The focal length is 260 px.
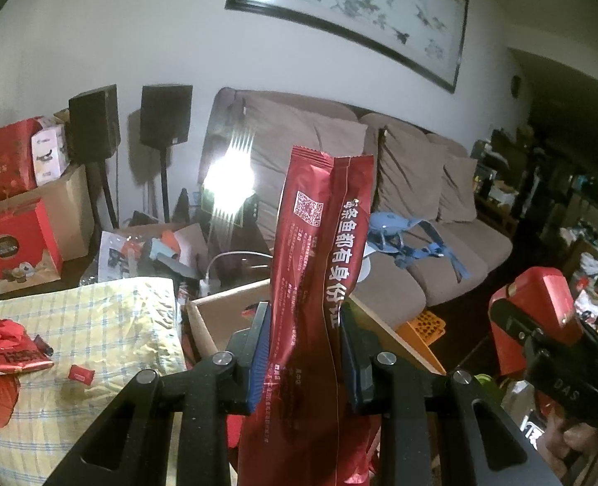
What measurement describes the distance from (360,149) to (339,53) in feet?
1.741

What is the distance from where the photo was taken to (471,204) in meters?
1.489

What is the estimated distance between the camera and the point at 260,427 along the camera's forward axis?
0.287 ft

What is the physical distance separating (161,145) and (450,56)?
193.1 centimetres

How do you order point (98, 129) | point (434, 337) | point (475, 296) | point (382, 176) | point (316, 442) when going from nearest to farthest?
point (316, 442) → point (98, 129) → point (434, 337) → point (382, 176) → point (475, 296)

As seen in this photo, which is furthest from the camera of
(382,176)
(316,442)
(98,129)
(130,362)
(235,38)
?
(382,176)

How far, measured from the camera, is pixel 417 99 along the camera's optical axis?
1.334 meters

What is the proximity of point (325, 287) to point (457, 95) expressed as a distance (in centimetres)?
218.0

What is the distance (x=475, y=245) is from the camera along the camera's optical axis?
1.217 m

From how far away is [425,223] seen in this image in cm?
100.4

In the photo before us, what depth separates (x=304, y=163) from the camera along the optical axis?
0.125 m

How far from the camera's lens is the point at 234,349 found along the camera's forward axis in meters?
0.085

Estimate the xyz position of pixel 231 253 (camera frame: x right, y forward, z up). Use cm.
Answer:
(-13.9, 51.6, -2.2)

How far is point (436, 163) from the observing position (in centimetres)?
126.5

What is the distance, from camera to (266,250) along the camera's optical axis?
1.800ft

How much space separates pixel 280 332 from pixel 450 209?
1620 mm

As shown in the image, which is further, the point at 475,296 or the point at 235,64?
the point at 475,296

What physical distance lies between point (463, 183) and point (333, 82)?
108.7cm

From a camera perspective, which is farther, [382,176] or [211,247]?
[382,176]

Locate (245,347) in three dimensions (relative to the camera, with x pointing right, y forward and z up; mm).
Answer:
(-19, 85, -38)

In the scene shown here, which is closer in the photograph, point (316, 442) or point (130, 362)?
point (316, 442)

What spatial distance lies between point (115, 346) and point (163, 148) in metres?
0.736

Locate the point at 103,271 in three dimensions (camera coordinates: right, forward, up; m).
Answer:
(-0.515, 0.523, -0.074)
